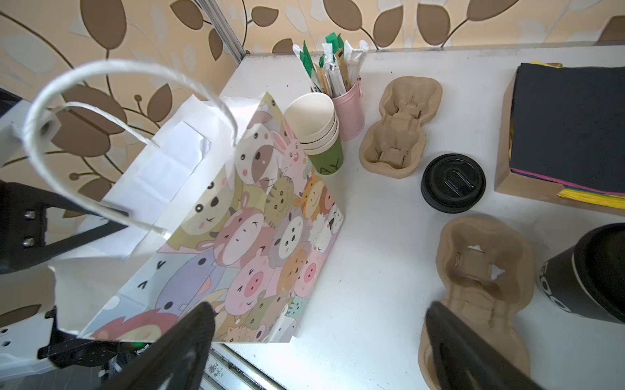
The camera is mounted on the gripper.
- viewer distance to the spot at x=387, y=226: 38 cm
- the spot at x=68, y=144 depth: 50 cm
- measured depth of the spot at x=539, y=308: 29 cm
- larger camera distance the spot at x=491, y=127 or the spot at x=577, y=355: The spot at x=491, y=127
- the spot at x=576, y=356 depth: 26 cm
